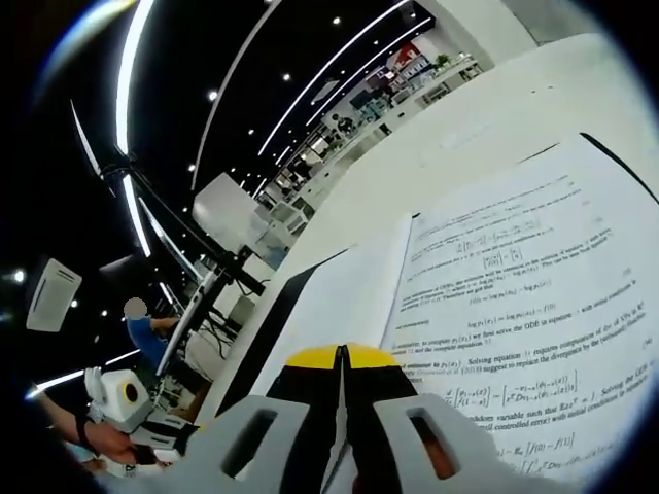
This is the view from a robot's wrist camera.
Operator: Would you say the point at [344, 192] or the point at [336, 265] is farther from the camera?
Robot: the point at [344, 192]
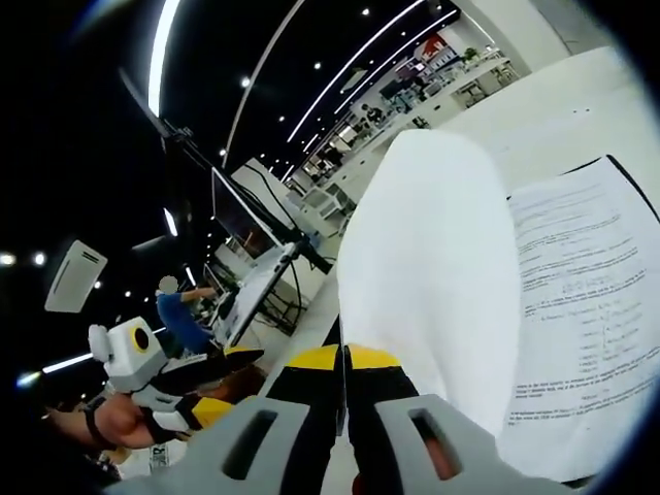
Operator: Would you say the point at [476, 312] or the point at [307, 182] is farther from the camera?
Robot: the point at [307, 182]
